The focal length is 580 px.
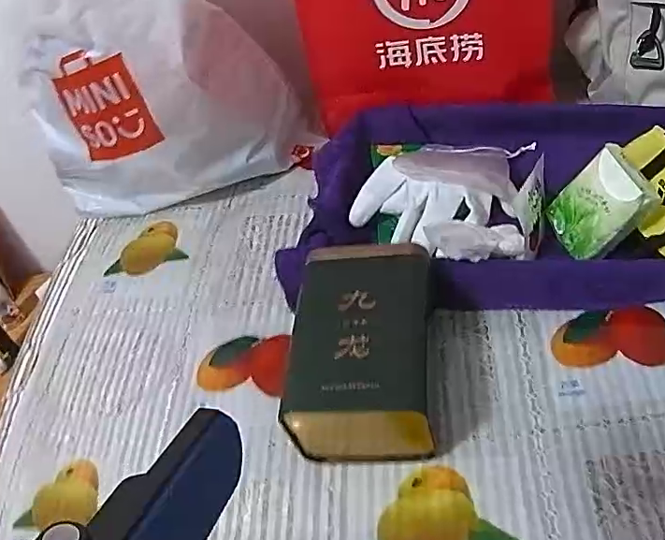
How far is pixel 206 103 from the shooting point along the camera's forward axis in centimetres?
45.2

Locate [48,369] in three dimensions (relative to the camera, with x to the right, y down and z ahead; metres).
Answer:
(-0.242, 0.081, 0.435)

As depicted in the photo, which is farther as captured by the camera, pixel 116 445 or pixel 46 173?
pixel 46 173

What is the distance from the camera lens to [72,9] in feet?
1.25

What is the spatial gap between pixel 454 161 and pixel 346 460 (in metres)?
0.24

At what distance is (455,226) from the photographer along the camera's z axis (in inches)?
14.91

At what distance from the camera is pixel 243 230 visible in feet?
1.64

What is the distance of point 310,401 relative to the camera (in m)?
0.29

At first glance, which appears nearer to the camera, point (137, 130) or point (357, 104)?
point (137, 130)

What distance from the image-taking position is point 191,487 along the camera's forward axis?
0.315 ft

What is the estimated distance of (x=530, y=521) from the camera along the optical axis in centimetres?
27.4

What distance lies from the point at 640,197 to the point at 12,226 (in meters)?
0.84

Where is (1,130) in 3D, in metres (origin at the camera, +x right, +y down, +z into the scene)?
(-0.467, -0.178, 0.679)

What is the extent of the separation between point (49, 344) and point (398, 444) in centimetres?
32.2

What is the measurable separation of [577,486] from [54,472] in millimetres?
349

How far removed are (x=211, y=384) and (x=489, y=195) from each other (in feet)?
0.80

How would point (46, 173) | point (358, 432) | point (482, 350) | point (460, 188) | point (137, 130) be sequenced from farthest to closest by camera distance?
point (46, 173) > point (137, 130) > point (460, 188) > point (482, 350) > point (358, 432)

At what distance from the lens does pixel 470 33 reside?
1.510 ft

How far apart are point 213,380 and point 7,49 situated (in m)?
0.34

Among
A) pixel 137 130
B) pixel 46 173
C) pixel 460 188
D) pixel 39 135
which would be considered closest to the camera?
pixel 460 188

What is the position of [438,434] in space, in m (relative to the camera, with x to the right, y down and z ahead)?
(0.060, 0.098, 0.327)

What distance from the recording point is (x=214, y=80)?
1.478 feet

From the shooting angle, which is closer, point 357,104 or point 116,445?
point 116,445
